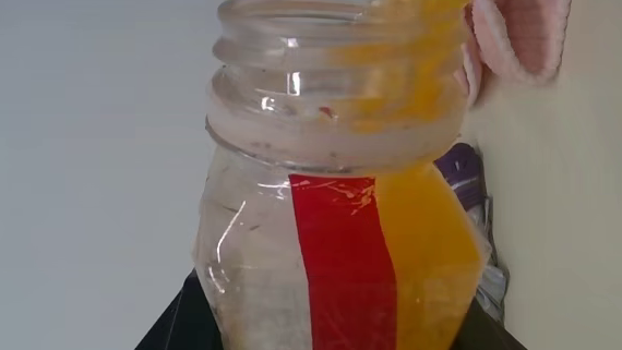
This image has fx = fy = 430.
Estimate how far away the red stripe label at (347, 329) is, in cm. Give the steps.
Actual span ≈ 1.1 cm
Opposite edges: (312, 332), (395, 325)
Apparent span = √((395 − 312)² + (332 − 325)²) = 83 px
Distance = focal length × actual span / apparent span = 430 × 1.1 / 83 = 5.7 cm
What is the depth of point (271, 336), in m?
0.06
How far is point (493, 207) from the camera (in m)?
0.46
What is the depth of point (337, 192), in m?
0.06
